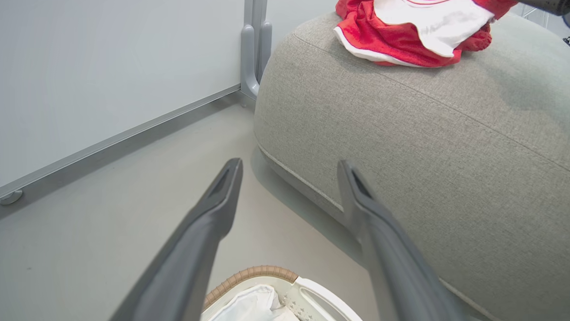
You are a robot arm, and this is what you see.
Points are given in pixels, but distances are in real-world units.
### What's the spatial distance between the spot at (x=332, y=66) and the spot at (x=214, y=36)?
Approximately 35.2 cm.

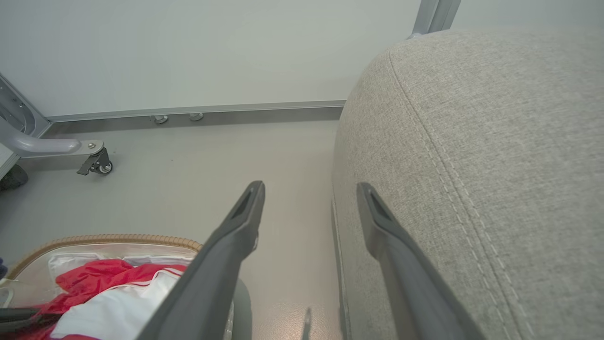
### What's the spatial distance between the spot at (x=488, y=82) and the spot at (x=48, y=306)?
Approximately 48.4 cm.

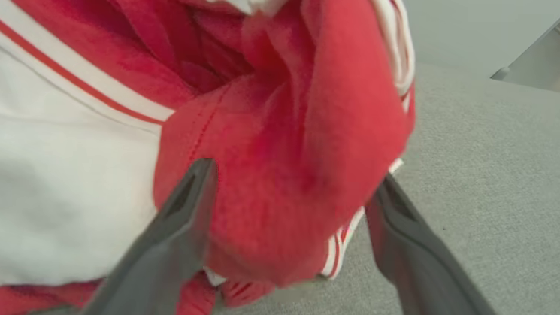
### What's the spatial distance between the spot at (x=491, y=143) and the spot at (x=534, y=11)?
Approximately 71.8 cm.

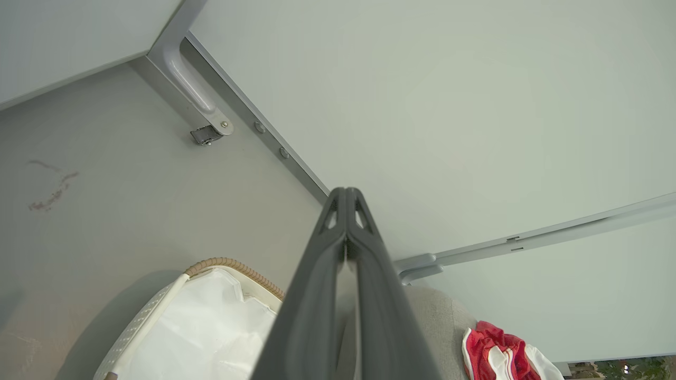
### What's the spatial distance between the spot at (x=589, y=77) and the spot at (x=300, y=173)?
Approximately 72.1 cm.

